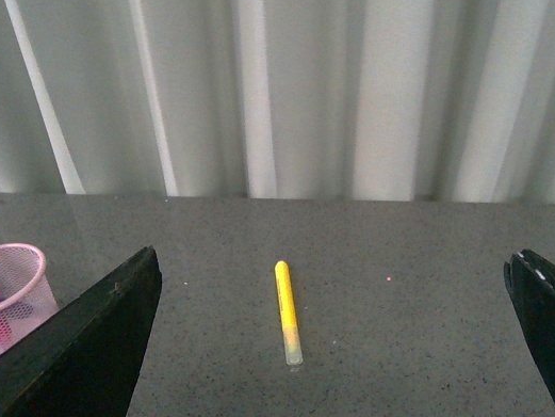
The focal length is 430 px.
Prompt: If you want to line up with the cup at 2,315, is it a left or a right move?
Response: Easy: left.

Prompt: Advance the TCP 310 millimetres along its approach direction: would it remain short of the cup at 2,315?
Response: Nope

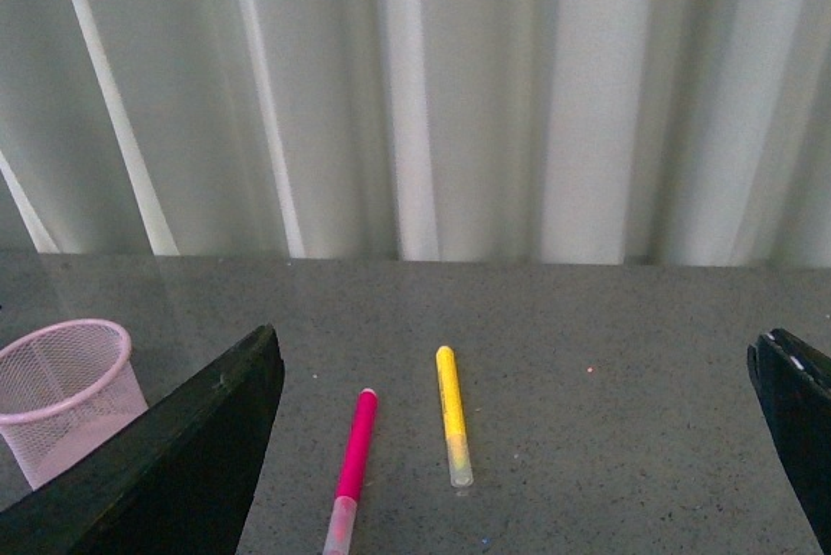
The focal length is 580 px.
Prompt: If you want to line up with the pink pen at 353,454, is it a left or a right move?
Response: Easy: left.

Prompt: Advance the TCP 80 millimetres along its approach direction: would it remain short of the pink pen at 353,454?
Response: Yep

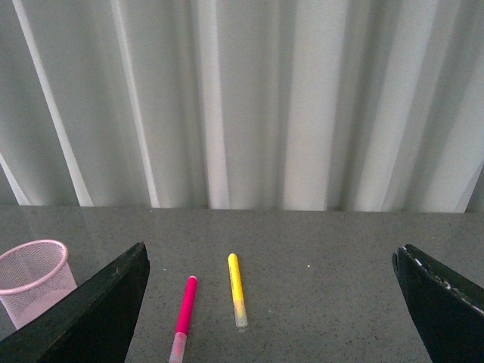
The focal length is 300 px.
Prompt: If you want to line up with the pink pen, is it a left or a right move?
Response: Easy: left.

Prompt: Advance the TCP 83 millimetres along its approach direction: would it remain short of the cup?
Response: Yep

